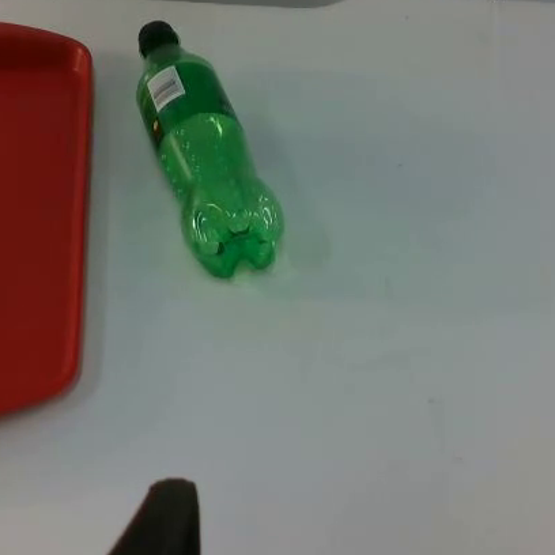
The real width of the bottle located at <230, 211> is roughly 2 inches.
